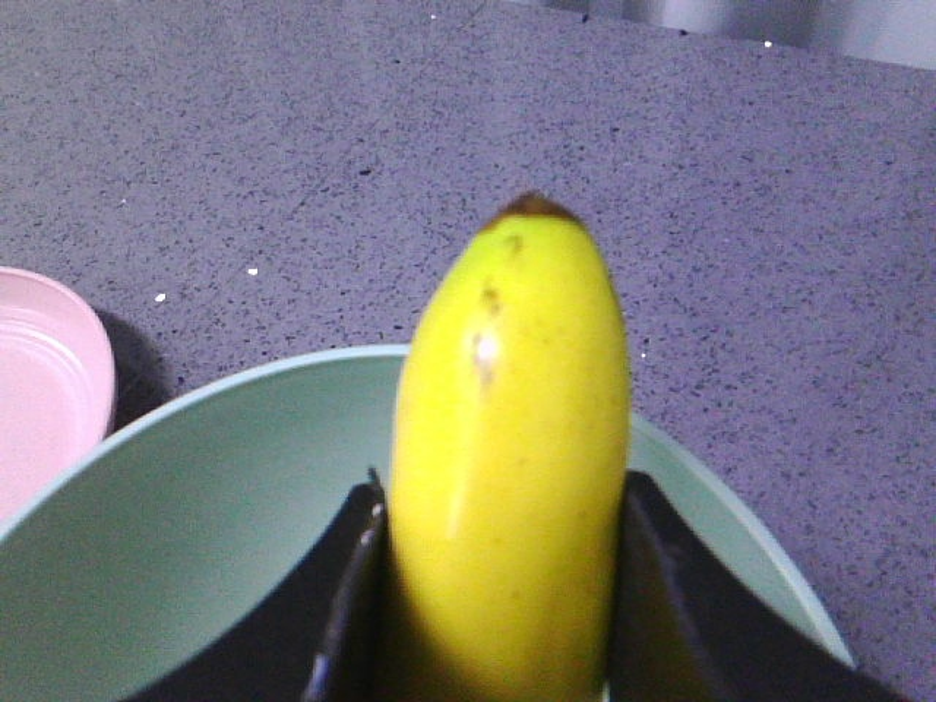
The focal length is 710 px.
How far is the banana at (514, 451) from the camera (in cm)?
9.8
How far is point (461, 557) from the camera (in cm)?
8.8
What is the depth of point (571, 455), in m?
0.091
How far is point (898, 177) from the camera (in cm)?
35.2
